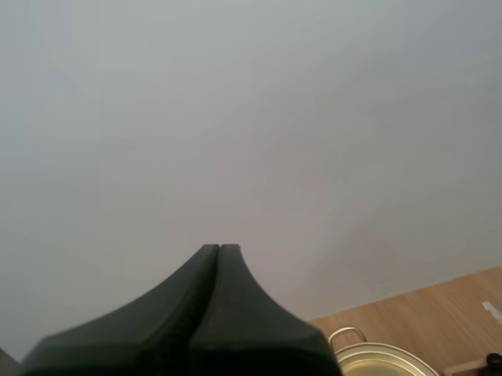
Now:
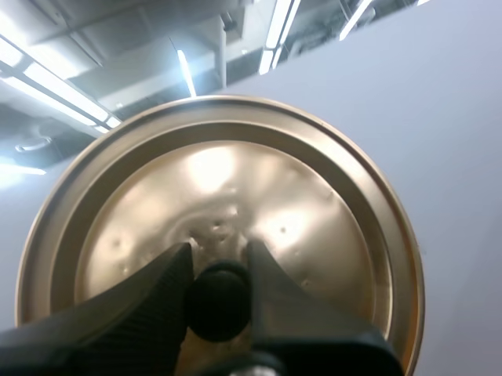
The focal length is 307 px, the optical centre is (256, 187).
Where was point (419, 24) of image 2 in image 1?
out of view
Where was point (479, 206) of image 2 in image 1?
out of view
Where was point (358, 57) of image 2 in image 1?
out of view
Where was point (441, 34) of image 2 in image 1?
out of view
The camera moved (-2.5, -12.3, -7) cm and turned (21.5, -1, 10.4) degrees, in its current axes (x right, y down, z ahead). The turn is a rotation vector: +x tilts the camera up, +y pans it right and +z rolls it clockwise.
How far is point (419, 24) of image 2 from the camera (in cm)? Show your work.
Match in image 1: out of view, so can't triangulate
Depth by eye ≈ 44.2 cm
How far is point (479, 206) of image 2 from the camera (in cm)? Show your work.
Match in image 1: out of view, so can't triangulate
Depth by eye ≈ 43.0 cm
